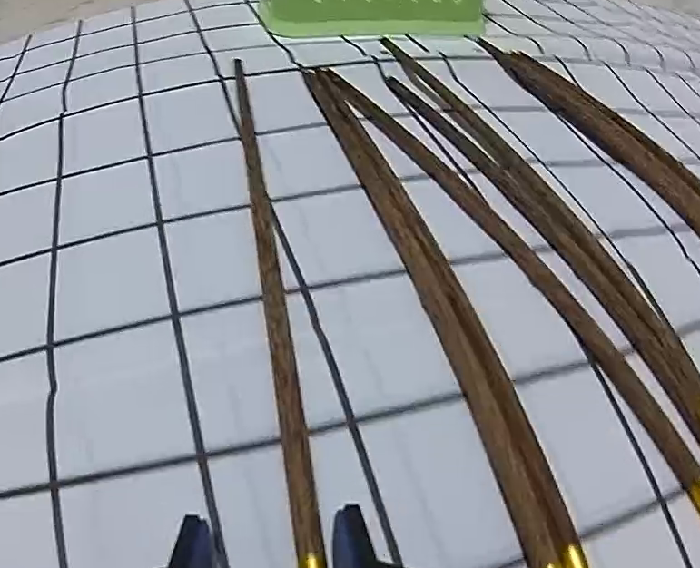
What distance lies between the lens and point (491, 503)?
0.130 m

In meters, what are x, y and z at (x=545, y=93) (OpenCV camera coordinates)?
(0.107, -0.106, 0.279)

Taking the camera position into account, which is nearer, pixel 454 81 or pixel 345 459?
pixel 345 459

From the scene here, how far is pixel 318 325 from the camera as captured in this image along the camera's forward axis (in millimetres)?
164

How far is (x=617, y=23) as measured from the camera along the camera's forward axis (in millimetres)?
409

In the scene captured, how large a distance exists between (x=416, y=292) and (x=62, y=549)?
126 millimetres

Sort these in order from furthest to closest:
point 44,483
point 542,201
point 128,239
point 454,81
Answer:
1. point 454,81
2. point 542,201
3. point 128,239
4. point 44,483

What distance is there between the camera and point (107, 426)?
0.444 feet

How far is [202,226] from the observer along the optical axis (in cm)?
19.1

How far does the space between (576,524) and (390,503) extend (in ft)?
0.166

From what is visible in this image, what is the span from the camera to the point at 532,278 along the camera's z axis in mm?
182

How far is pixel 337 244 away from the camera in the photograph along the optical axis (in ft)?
0.616

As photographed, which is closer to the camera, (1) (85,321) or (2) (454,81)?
(1) (85,321)

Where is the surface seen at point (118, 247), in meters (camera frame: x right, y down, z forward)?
(-0.079, -0.015, 0.182)

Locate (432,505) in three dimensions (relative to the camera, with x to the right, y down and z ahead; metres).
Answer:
(0.021, 0.053, 0.129)

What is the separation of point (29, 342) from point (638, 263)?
8.46 inches

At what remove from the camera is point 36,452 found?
127 mm

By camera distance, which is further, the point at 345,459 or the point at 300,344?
the point at 300,344

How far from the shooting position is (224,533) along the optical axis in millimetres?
120

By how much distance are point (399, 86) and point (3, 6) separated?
438 mm

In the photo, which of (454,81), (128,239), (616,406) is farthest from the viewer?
(454,81)

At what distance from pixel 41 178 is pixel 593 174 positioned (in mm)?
238

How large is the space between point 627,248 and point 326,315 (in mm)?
123
